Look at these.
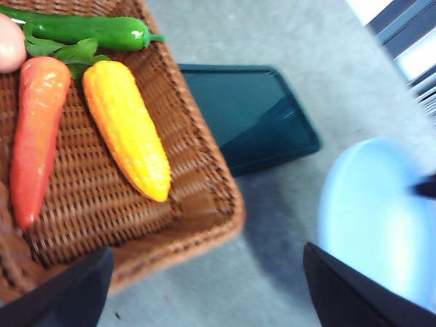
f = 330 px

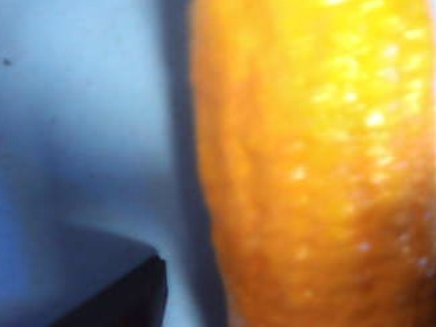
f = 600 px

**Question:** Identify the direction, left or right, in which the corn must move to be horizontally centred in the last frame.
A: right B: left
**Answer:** B: left

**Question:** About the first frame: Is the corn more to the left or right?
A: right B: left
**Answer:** B: left

